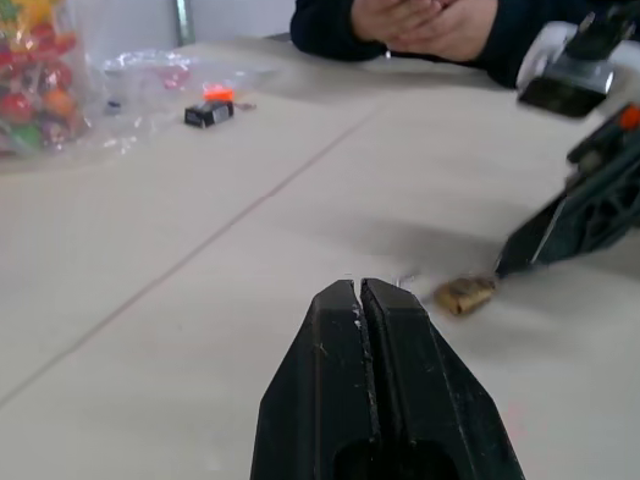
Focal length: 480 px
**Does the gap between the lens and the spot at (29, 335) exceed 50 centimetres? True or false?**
False

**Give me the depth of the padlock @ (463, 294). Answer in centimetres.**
I'd estimate 26.1 centimetres.

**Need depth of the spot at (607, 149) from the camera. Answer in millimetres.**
Close to 230 millimetres.

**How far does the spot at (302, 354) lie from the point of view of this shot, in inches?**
It's about 2.7 inches away.

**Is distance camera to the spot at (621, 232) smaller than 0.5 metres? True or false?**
True

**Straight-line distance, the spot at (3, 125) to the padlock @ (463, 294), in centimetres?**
I get 40.4 centimetres.

